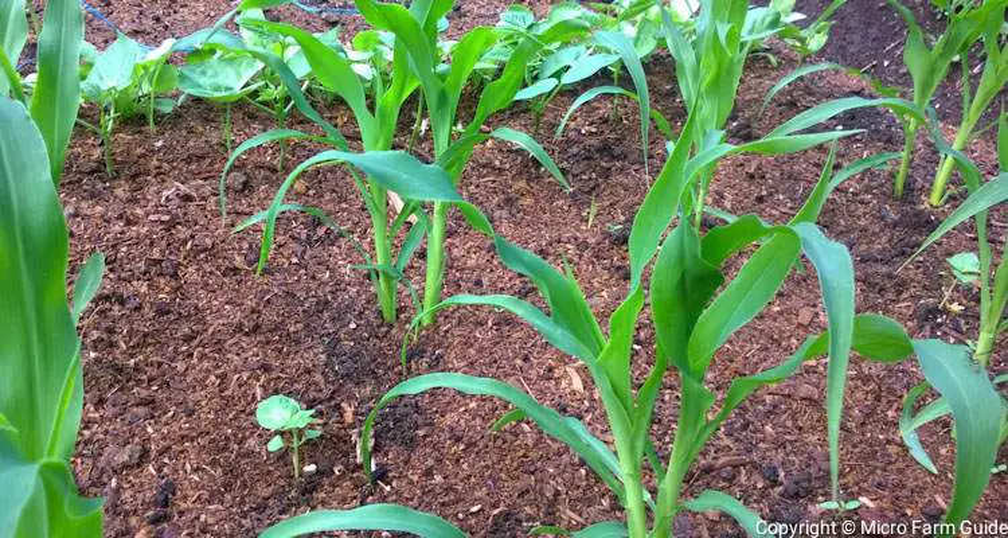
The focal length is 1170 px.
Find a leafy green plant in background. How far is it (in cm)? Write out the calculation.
Pixel: (125, 86)
Endpoints: (105, 172), (165, 42)
Size in pixels = sqrt((165 - 105)^2 + (172 - 42)^2) = 143 px
Actual size ≈ 16.3 cm
Distance = focal length * actual size / size in pixels = 1170 * 16.3 / 143 = 133.4 cm
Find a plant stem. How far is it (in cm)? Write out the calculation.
Pixel: (383, 253)
Endpoints: (376, 183), (389, 322)
Size in pixels = sqrt((389 - 376)^2 + (322 - 183)^2) = 140 px
Actual size ≈ 13.6 cm
Distance = focal length * actual size / size in pixels = 1170 * 13.6 / 140 = 113.7 cm
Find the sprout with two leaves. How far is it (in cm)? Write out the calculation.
Pixel: (286, 427)
Endpoints: (272, 396), (300, 476)
Size in pixels = sqrt((300 - 272)^2 + (476 - 396)^2) = 85 px
Actual size ≈ 7.5 cm
Distance = focal length * actual size / size in pixels = 1170 * 7.5 / 85 = 103.2 cm
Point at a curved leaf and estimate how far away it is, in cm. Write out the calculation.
Pixel: (532, 151)
Endpoints: (501, 127), (570, 187)
Size in pixels = sqrt((570 - 501)^2 + (187 - 127)^2) = 91 px
Actual size ≈ 8.7 cm
Distance = focal length * actual size / size in pixels = 1170 * 8.7 / 91 = 111.9 cm
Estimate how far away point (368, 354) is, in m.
1.15
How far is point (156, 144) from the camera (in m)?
1.37
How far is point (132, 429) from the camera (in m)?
1.05
